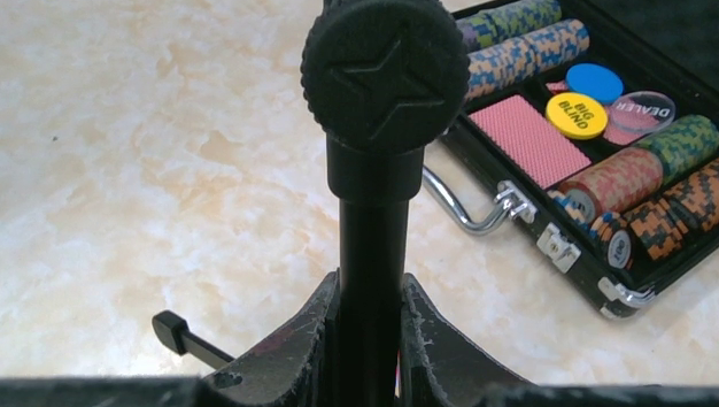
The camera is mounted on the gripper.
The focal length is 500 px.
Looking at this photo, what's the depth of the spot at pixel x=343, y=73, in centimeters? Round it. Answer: Approximately 8 cm.
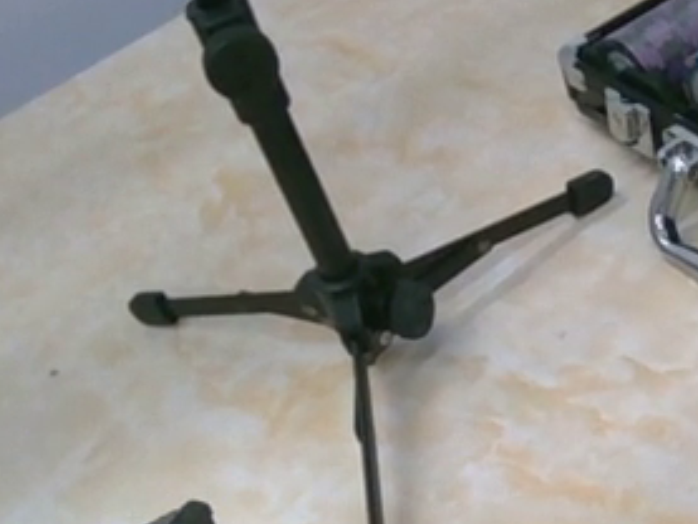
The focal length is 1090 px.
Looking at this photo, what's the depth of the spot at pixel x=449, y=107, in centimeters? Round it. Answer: Approximately 57 cm.
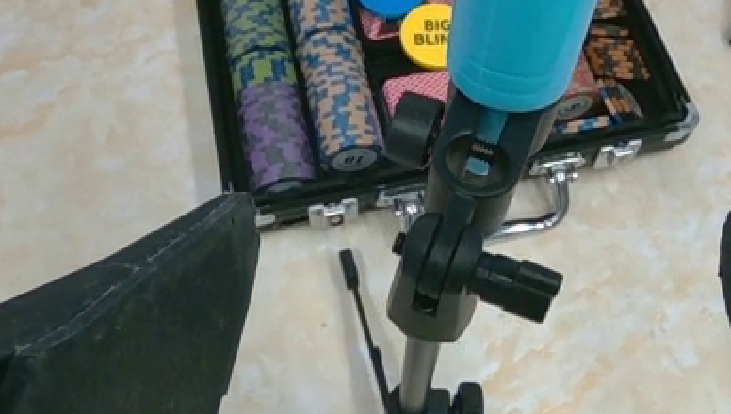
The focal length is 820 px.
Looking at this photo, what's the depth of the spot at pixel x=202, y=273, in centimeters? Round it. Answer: Approximately 13 cm.
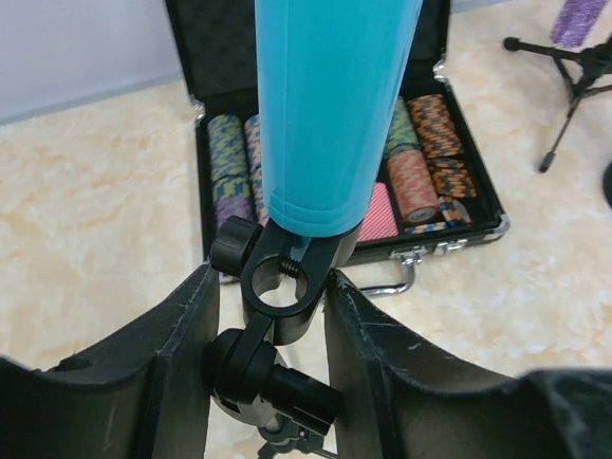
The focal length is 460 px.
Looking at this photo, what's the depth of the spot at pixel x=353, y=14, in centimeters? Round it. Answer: Approximately 8 cm.
